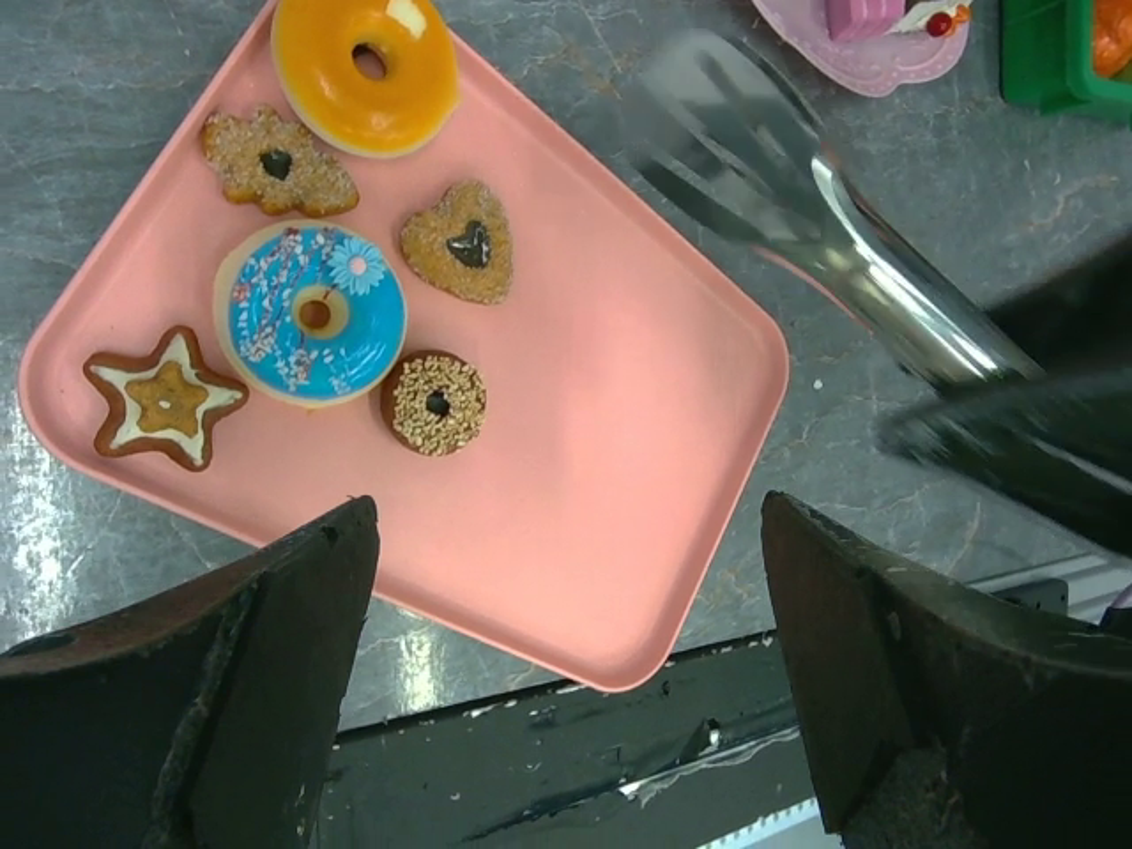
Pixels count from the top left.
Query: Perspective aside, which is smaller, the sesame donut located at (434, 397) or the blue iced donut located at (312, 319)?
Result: the sesame donut
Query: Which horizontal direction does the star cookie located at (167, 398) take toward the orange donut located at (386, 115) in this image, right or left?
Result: right
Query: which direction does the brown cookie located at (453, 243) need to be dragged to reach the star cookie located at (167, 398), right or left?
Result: left
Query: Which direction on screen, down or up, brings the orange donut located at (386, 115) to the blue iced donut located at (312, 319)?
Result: down
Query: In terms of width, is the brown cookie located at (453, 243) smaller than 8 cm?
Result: yes
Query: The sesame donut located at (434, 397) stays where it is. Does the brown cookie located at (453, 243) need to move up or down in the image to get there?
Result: down
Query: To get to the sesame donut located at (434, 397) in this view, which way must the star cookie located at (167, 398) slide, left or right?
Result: right
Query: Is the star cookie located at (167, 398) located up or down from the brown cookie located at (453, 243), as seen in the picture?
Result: down
